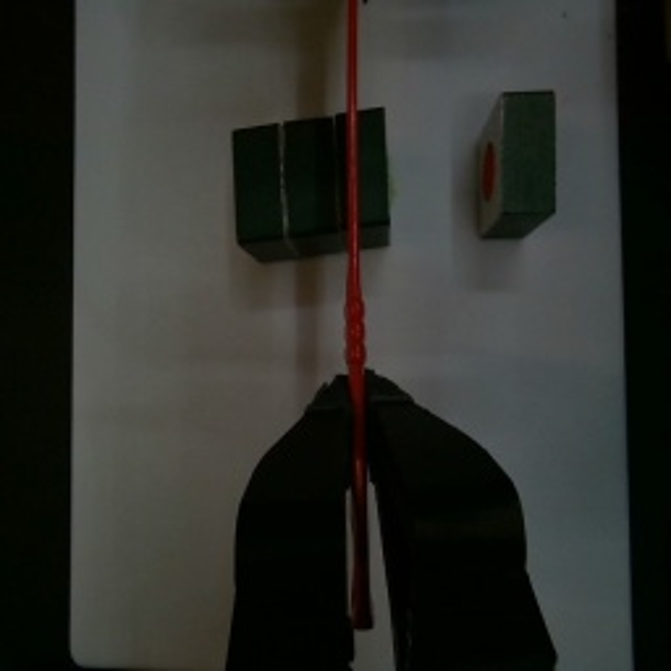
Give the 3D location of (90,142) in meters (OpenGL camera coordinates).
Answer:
(-0.133, 0.078, -0.218)

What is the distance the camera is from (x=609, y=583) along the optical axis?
0.616 feet

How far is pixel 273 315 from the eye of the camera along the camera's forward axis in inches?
8.10

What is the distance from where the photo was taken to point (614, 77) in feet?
0.642

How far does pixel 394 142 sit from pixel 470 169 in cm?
3.8

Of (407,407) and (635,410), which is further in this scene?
(635,410)

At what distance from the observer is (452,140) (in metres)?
0.201

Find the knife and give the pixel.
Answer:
[349, 158]

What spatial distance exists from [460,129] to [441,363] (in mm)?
87

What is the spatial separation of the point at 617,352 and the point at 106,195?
0.263m

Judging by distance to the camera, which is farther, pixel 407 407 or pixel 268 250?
pixel 268 250

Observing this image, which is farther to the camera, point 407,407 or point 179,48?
point 179,48

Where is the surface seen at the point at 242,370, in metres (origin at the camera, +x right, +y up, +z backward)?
(-0.048, -0.013, -0.206)

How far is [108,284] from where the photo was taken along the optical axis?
214mm

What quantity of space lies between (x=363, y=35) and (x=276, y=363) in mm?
132

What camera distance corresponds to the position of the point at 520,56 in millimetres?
200

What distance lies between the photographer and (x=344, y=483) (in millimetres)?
79

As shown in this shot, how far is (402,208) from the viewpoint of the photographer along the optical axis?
7.94 inches

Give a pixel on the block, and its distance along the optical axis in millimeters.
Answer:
(294,184), 169 millimeters
